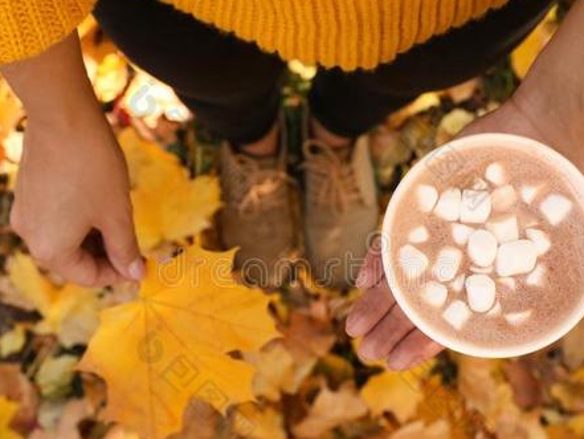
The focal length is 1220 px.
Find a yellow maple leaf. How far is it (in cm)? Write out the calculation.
Pixel: (179, 342)
Edges: (107, 414), (237, 284)
Apparent size = √((237 − 107)² + (414 − 284)²) = 184 px
Physical size ≈ 8.7 cm
Depth = focal length × physical size / apparent size = 1220 × 8.7 / 184 = 57.7 cm
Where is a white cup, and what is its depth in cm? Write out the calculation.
Pixel: (580, 196)
Edges: (472, 135), (535, 350)
Apparent size = √((535 − 472)² + (350 − 135)²) = 224 px
Physical size ≈ 8.9 cm
Depth = focal length × physical size / apparent size = 1220 × 8.9 / 224 = 48.5 cm
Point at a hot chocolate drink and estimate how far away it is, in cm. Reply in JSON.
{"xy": [494, 246], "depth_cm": 48.3}
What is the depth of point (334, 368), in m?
0.690
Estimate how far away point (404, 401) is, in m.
0.670
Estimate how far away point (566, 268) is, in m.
0.486
